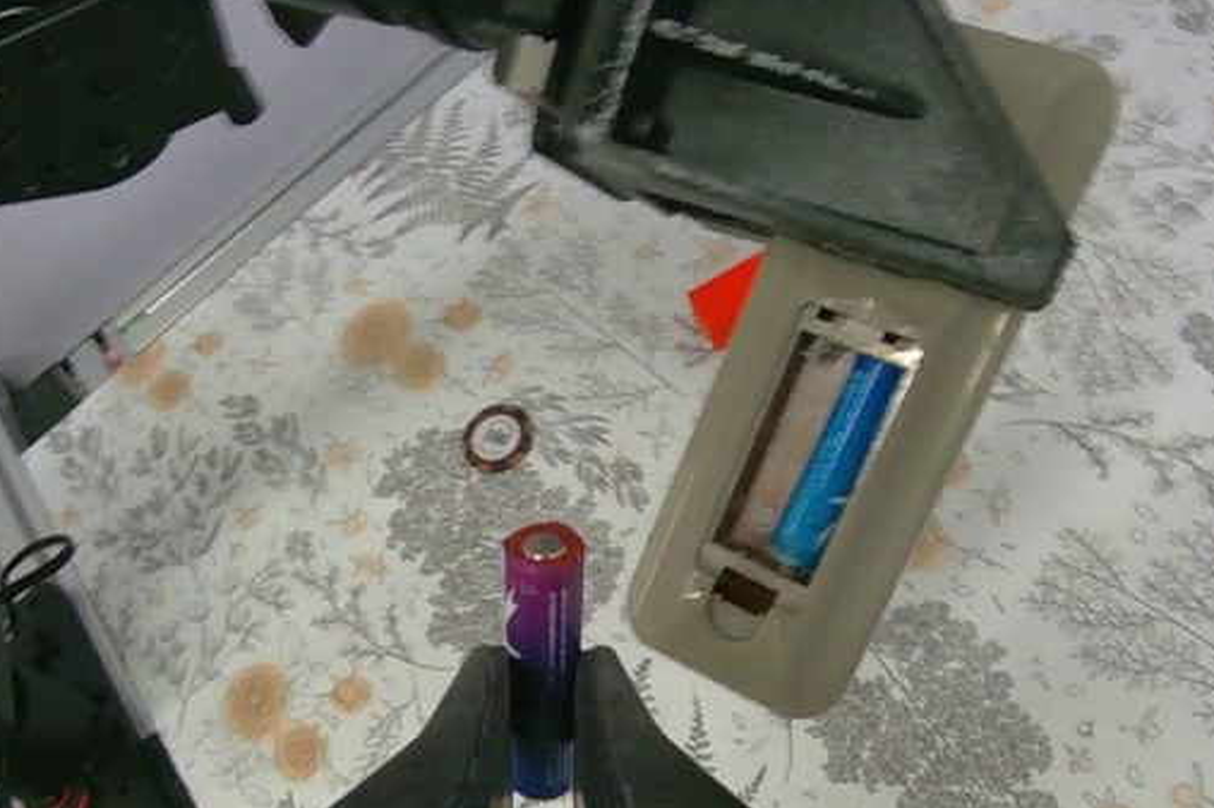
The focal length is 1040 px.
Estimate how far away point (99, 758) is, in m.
0.54
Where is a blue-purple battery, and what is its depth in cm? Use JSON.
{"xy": [543, 550], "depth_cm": 14.3}
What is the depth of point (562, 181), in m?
0.60
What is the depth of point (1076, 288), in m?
0.48
